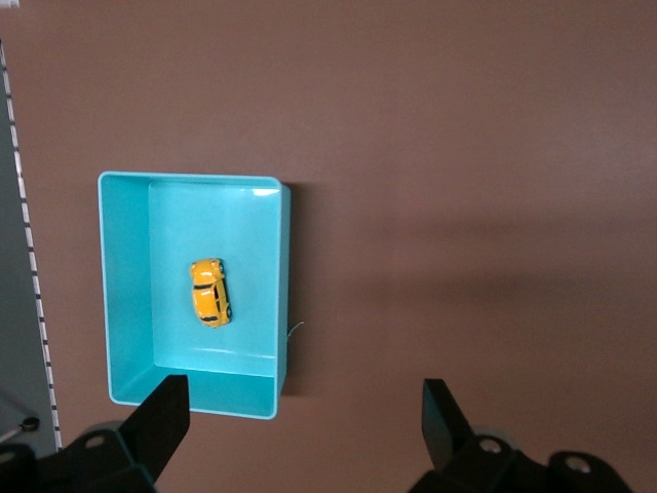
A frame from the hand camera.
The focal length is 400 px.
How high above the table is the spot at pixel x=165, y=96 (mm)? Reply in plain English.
Its height is 0 millimetres.
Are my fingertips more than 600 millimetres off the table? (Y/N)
N
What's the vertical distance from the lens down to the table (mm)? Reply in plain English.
It's 589 millimetres up.
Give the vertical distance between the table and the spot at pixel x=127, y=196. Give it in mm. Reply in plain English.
Its height is 45 millimetres.
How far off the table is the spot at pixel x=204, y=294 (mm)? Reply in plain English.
It's 33 millimetres up.
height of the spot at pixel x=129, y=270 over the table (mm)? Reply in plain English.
It's 45 millimetres up.
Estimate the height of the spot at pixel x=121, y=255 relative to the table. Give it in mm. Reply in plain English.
It's 59 millimetres up.
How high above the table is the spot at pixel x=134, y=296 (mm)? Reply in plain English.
It's 34 millimetres up.
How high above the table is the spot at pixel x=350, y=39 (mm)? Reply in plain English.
It's 0 millimetres up.
